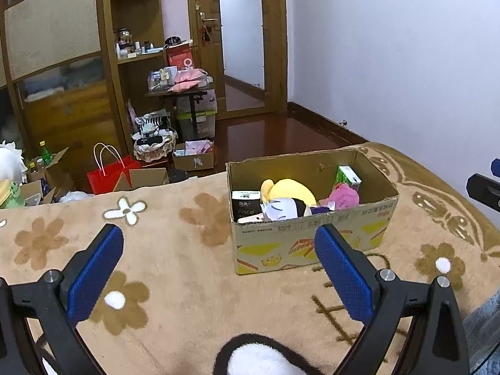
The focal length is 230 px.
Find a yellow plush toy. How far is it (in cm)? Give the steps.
Location: (288, 188)
Endpoints: (260, 189), (312, 193)
Span in pixels = √((312 - 260)² + (193 - 189)²) = 52 px
True span ≈ 8.7 cm
Depth = focal length · true span / span in pixels = 230 · 8.7 / 52 = 38.5 cm
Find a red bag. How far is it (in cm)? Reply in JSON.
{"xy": [104, 179], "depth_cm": 85.0}
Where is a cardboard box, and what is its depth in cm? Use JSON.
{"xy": [271, 245], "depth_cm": 27.3}
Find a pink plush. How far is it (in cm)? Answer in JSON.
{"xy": [346, 198], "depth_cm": 31.1}
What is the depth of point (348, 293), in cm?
6.7
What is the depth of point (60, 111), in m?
1.20
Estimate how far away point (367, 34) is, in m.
1.12
